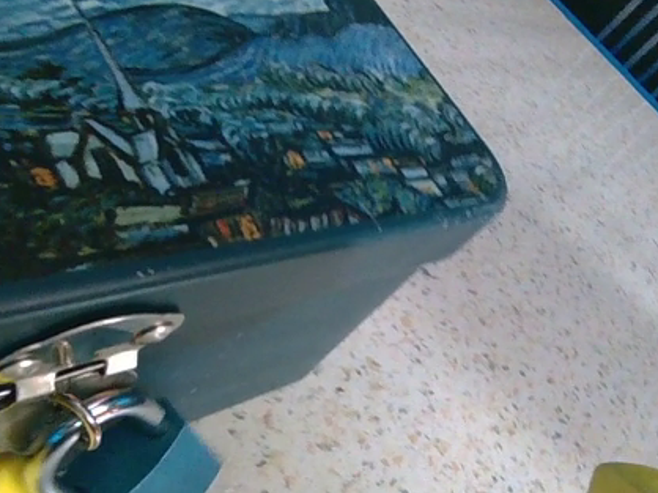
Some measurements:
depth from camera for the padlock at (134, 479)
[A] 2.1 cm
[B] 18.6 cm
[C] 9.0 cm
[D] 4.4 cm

[C]

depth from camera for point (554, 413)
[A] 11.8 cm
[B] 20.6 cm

[B]

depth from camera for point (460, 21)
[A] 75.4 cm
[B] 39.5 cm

[B]

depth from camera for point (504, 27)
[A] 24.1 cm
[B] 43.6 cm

[B]

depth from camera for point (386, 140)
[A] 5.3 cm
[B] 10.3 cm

[B]

